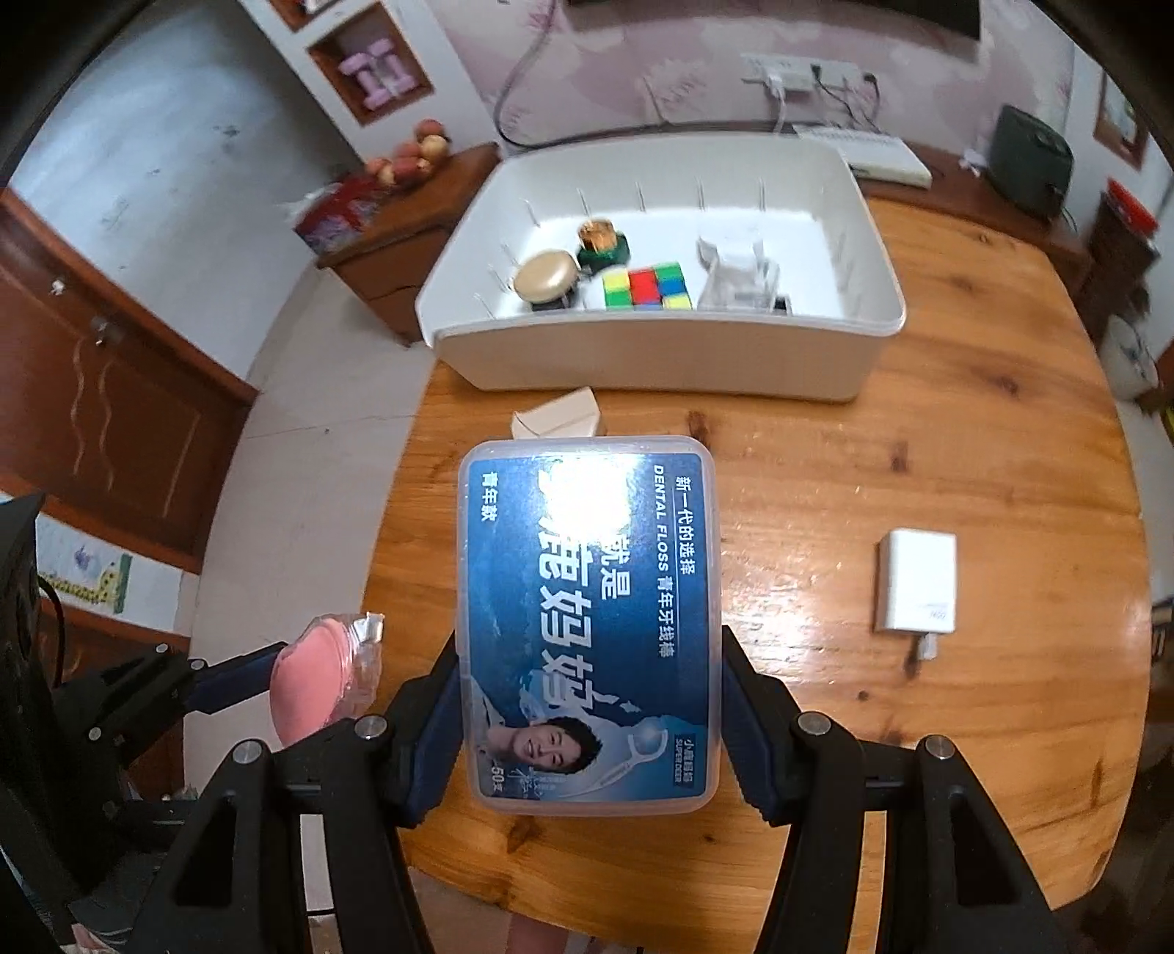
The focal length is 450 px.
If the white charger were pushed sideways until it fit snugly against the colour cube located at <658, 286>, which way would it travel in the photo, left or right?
left
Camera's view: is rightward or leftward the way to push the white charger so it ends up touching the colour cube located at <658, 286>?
leftward
